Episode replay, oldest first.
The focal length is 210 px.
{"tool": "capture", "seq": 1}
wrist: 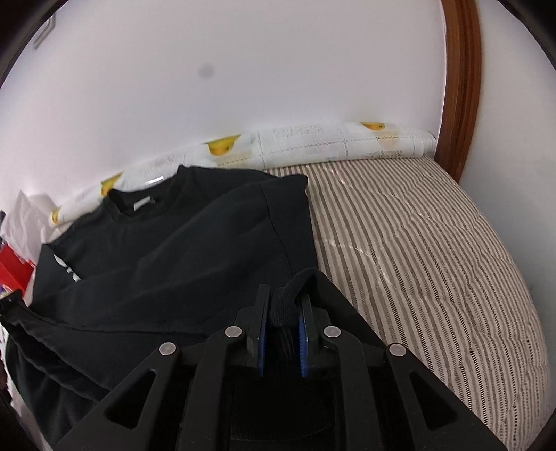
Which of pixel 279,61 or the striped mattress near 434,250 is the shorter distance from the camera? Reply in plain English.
Between pixel 279,61 and the striped mattress near 434,250, the lens is nearest to the striped mattress near 434,250.

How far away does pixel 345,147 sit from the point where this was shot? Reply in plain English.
The z-distance from the camera to pixel 345,147 is 11.7 inches.

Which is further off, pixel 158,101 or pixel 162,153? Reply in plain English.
Checking pixel 158,101 against pixel 162,153, the farther from the camera turns out to be pixel 162,153.

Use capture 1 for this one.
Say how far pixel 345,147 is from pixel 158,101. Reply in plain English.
The estimated distance from pixel 158,101 to pixel 345,147 is 12.5 inches.

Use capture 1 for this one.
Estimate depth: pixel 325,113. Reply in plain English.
The camera depth at pixel 325,113 is 12.3 inches.

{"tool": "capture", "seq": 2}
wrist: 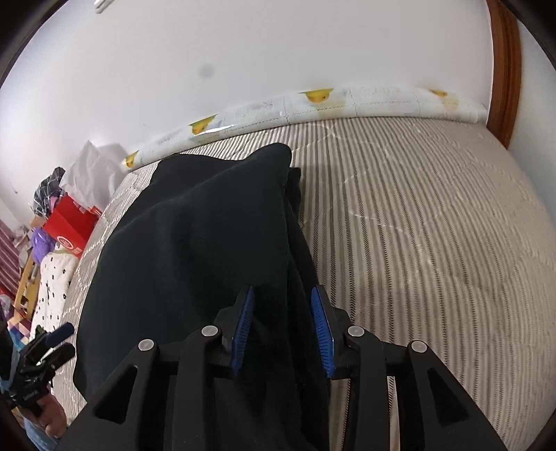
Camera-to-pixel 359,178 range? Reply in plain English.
In camera coordinates, pixel 359,178 has a depth of 9.5 inches.

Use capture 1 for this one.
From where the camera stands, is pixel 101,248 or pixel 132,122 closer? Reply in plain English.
In the comparison between pixel 101,248 and pixel 132,122, the closer to the camera is pixel 101,248.

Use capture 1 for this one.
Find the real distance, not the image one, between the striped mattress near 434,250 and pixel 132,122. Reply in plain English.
Measured point to point, the striped mattress near 434,250 and pixel 132,122 are 19.4 inches apart.

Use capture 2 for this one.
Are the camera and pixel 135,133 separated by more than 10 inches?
yep

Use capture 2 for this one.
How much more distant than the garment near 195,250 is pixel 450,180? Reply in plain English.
The depth of pixel 450,180 minus the depth of the garment near 195,250 comes out to 1.9 inches.

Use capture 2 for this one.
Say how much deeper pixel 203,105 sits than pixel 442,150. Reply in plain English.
The range offset of pixel 203,105 beyond pixel 442,150 is 5.9 inches.

